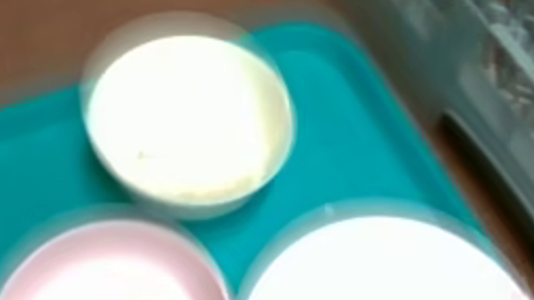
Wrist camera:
On a centred gripper, which side is a bumper pad against the white bowl at pixel (186,108) least needed, right or left? Answer: right
If the teal tray at pixel (9,176) slid sideways at a constant speed, which way, right or left, would get it out of the photo later? Answer: right
With columns numbered from the left edge, is the column shift that would bring the white bowl at pixel (186,108) to the centre positive or negative? Answer: positive
